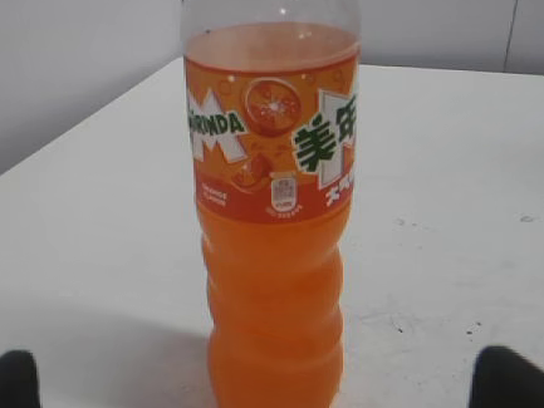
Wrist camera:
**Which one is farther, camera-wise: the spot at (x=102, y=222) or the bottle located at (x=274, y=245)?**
The spot at (x=102, y=222)

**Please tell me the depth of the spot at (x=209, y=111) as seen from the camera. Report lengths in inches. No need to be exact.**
About 8 inches

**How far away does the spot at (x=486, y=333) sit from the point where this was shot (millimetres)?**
About 324 millimetres

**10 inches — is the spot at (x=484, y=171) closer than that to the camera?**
No

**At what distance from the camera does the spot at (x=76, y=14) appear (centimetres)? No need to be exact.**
About 59 centimetres

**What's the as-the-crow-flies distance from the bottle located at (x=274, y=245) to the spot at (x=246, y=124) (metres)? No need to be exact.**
About 0.05 metres

